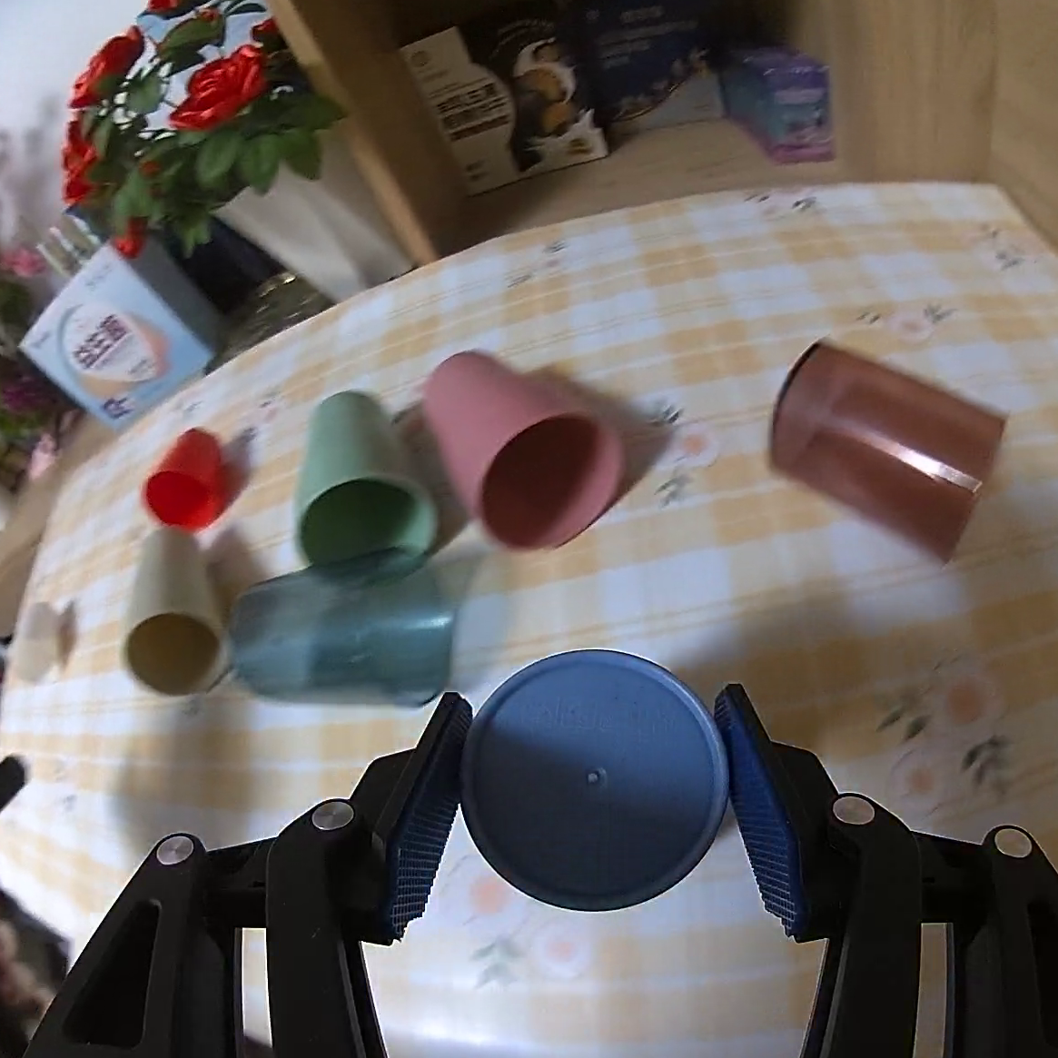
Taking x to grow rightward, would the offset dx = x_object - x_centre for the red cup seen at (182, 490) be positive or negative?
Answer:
negative
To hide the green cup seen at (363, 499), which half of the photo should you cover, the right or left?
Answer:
left
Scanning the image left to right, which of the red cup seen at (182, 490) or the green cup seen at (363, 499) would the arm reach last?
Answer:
the green cup
